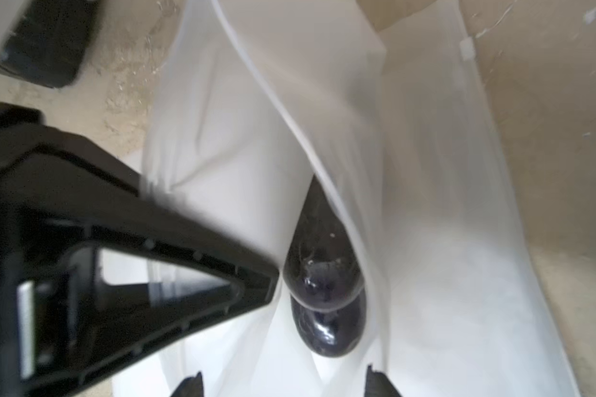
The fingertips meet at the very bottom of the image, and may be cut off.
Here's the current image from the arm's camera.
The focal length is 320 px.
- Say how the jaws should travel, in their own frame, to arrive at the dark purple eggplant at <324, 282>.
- right: 1.6 centimeters, then up: 0.9 centimeters, then forward: 3.8 centimeters
